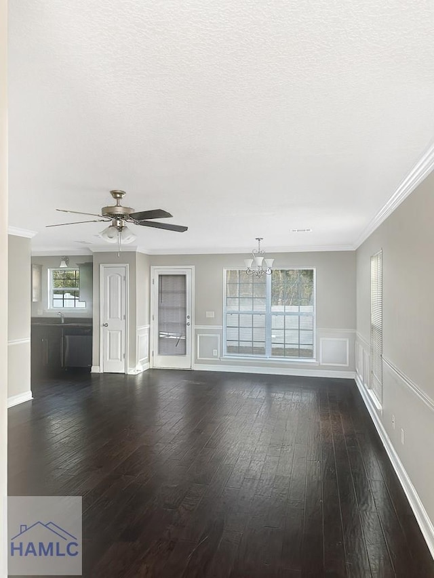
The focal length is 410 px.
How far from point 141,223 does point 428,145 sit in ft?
7.38

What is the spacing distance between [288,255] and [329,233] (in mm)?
1968

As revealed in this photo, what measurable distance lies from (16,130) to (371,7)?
189 cm

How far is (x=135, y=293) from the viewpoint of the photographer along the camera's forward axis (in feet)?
26.3

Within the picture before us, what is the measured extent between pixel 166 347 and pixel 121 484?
5378 millimetres

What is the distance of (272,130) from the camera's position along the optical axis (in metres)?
2.23

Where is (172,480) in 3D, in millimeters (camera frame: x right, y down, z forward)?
(-376, 1618, 3430)

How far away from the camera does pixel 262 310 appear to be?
26.7 ft

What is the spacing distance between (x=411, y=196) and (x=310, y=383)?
185 inches

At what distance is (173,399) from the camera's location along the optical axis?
614cm

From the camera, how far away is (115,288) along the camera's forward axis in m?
8.12

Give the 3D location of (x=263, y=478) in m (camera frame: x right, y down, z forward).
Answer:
(0.40, 1.63, 3.48)

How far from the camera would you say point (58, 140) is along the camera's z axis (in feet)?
7.88

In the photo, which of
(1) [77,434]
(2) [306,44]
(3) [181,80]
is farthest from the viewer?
(1) [77,434]

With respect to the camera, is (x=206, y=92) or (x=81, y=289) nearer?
(x=206, y=92)

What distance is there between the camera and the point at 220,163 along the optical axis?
9.23ft

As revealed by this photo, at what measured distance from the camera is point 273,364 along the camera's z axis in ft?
26.5

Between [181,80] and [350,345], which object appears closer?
[181,80]

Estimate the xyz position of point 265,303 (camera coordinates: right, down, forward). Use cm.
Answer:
(97, 30, 813)

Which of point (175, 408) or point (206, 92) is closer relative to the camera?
point (206, 92)

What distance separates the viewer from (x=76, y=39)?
1432 mm

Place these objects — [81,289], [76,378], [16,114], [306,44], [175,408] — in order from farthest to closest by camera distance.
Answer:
[81,289] > [76,378] > [175,408] > [16,114] > [306,44]

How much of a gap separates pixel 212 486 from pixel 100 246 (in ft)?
19.0
